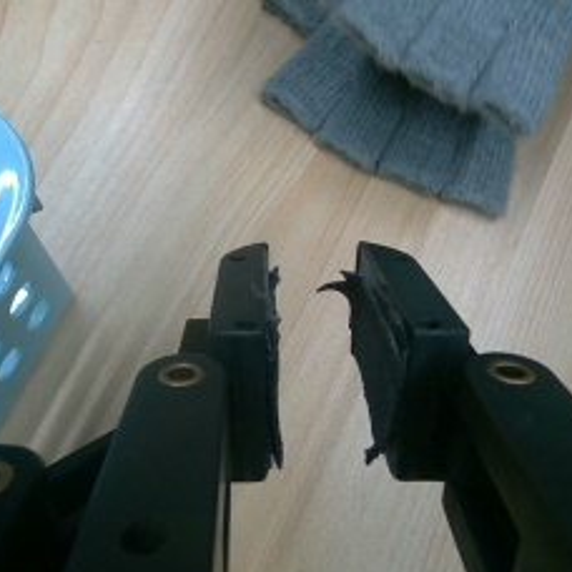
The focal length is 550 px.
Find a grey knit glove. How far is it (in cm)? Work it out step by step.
Position in the image: (432, 146)
Opposite edges: (295, 58), (505, 199)
Size in the image = √((505 − 295)² + (199 − 58)²) = 253 px
True size ≈ 9.3 cm
Distance from the camera = focal length × true size ÷ size in the image = 550 × 9.3 ÷ 253 = 20.2 cm
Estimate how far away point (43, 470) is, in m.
0.064
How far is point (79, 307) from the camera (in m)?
0.171
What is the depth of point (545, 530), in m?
0.054
